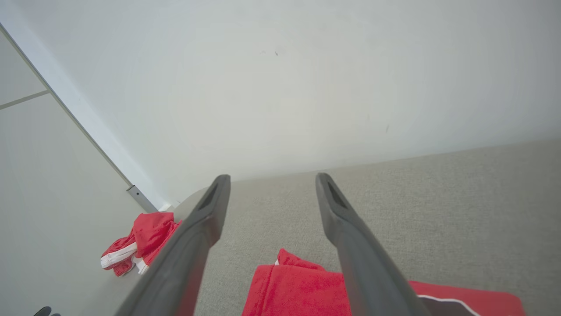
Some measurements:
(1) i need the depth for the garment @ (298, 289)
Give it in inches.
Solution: 8.2 in.
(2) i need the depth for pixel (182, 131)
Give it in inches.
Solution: 31.6 in.
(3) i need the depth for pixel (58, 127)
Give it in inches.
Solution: 33.9 in.
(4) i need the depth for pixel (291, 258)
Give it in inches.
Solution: 9.7 in.
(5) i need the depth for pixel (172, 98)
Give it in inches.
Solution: 28.8 in.
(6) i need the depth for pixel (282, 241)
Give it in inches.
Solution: 12.4 in.
